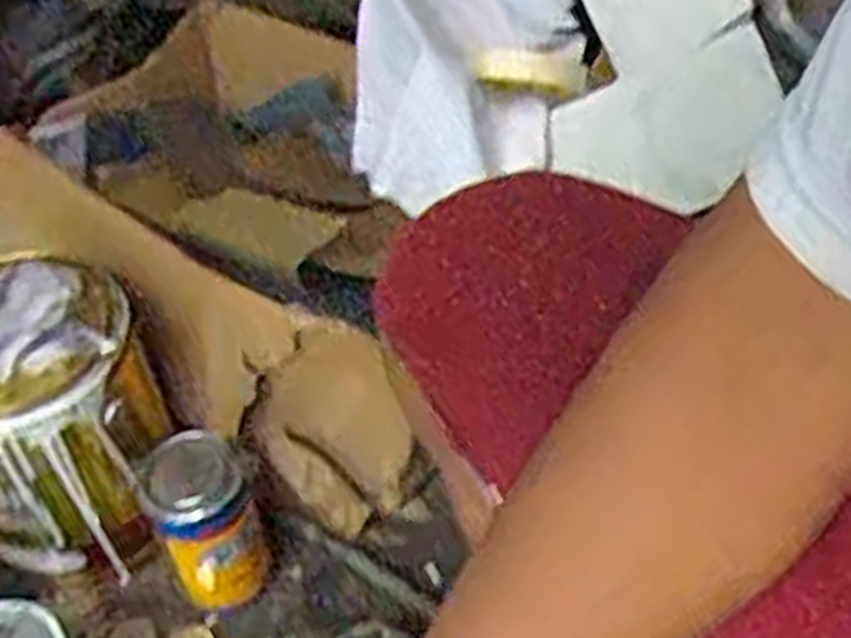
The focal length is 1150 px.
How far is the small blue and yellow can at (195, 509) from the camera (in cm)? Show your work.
Edges: (168, 438), (249, 601)
True span ≈ 13.3 cm
Apparent span = √((249 − 168)² + (601 − 438)²) = 182 px
Depth = focal length × true span ÷ apparent span = 1150 × 13.3 ÷ 182 = 84.0 cm
